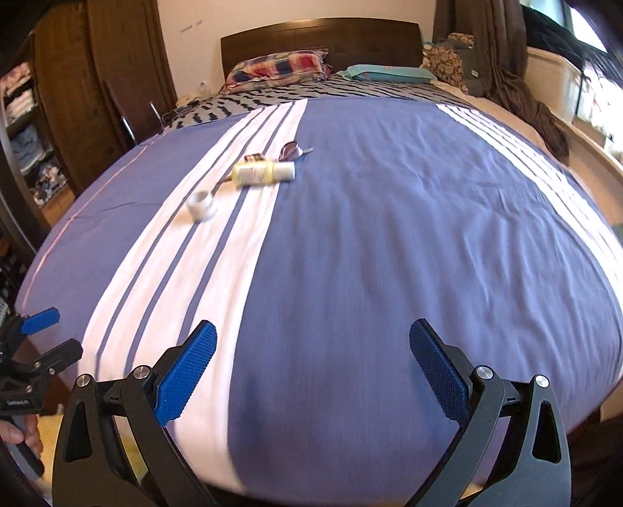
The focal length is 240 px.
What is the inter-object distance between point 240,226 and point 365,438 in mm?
225

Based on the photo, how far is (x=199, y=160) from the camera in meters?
0.436

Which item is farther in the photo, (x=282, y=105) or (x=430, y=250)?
(x=282, y=105)

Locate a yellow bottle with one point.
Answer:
[261,172]

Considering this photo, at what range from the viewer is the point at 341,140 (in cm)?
38.7

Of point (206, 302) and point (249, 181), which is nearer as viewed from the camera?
point (206, 302)

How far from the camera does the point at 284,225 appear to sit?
0.238 meters

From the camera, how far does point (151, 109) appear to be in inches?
49.76

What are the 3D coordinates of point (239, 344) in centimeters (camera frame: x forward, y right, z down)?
(15.3, -4.9, 6.1)

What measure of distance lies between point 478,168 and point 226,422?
18.17 inches

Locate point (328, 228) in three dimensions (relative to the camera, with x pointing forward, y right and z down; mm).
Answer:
(224, 17, -26)

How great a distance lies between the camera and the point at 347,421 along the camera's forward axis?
0.115 metres

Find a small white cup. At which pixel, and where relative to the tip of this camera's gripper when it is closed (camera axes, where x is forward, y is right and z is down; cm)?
(201, 204), offset (13.1, -13.1, -9.8)

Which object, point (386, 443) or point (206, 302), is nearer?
point (386, 443)

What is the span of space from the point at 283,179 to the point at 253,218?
0.078 meters

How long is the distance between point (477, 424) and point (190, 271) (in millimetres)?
238

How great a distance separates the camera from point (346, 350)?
0.143 meters

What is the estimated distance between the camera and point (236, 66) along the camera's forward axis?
115.7 centimetres

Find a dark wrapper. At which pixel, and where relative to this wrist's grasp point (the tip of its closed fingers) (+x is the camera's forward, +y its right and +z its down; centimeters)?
(291, 149), offset (19.6, -3.0, -19.2)

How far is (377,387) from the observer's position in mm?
125

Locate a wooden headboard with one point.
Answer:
[318, 36]

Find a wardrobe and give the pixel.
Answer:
(116, 78)
